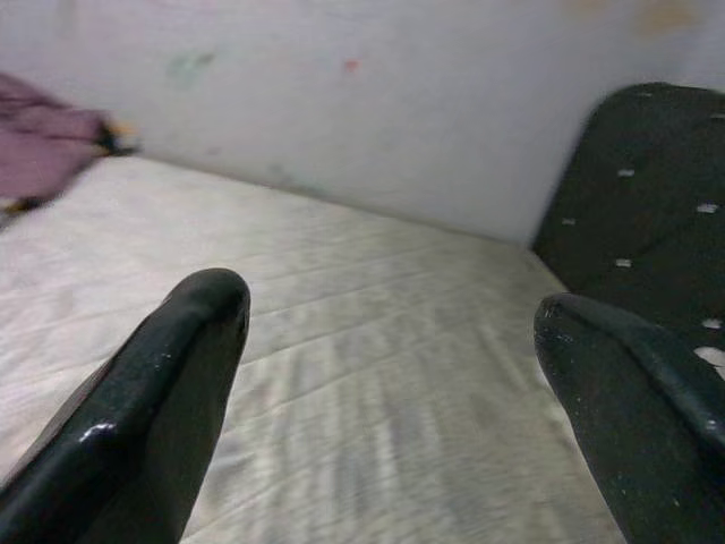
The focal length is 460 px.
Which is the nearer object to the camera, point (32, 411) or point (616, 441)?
point (616, 441)

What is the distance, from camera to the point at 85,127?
3.857ft

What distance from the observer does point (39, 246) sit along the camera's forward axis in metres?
0.804

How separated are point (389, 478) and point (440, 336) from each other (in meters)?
0.369

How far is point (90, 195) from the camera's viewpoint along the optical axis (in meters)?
1.020

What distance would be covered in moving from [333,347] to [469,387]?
0.784 ft

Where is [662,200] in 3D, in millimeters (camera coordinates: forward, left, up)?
(990, -643, 153)

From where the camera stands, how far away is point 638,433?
0.069 m

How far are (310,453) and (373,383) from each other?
0.575ft

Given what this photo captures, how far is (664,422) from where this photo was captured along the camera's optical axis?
2.51 inches

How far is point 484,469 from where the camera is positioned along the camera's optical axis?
2.032 ft

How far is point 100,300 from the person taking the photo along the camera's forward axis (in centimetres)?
71.6

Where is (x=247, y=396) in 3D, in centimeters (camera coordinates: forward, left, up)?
(62.1, 16.1, -17.0)

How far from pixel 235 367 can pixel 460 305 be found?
964 mm

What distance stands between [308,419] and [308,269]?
1.409 ft

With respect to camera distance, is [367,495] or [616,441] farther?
[367,495]

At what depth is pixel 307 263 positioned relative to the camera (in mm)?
1009

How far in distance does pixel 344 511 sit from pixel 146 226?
0.733 m

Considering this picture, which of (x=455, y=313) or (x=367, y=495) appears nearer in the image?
(x=367, y=495)

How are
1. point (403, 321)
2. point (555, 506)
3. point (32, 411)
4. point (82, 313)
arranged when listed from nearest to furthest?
point (32, 411) < point (555, 506) < point (82, 313) < point (403, 321)

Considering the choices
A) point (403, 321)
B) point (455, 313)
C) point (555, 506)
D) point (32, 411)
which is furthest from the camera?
point (455, 313)

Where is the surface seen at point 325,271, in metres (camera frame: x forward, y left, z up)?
(0.999, 0.088, -0.002)

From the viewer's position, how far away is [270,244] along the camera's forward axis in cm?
104.4
